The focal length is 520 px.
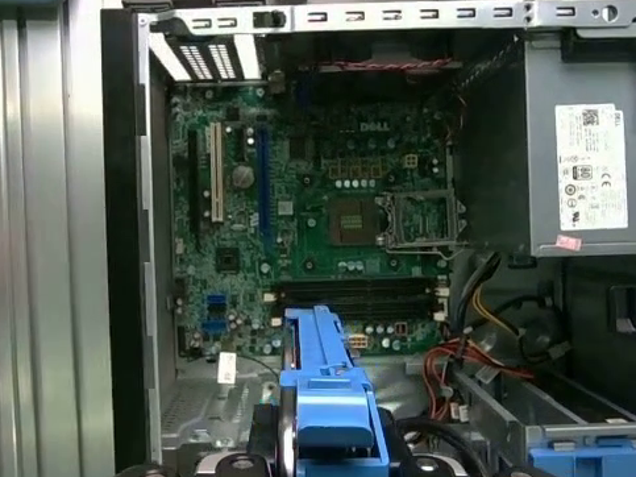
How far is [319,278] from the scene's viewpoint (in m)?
0.463

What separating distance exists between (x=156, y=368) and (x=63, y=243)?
224 millimetres

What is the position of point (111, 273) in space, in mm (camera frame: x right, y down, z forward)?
(-122, 21, 301)

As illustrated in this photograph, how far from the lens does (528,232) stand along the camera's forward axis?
1.093 feet

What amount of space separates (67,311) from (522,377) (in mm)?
405

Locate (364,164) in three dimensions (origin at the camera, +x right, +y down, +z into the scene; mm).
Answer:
(41, -66, 463)

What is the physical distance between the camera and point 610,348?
0.410 meters

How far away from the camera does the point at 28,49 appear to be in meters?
0.463

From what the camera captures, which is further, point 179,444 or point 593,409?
point 593,409

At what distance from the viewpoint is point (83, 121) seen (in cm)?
46.7

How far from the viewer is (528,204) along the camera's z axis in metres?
0.332

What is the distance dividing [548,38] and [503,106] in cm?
5.1

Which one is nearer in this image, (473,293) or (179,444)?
(179,444)

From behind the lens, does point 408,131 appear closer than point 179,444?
No

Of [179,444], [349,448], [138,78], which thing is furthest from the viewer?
[179,444]

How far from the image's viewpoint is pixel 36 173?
46.7 centimetres

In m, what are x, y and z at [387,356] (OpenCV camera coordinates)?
(0.063, 0.107, 0.482)

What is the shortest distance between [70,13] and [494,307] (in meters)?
0.476

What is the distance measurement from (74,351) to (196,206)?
0.591 feet

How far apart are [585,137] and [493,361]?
0.195m

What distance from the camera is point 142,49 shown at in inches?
11.96

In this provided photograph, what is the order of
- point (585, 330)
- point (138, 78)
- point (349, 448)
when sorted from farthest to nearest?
point (585, 330) > point (138, 78) > point (349, 448)

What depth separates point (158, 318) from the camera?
1.348 ft
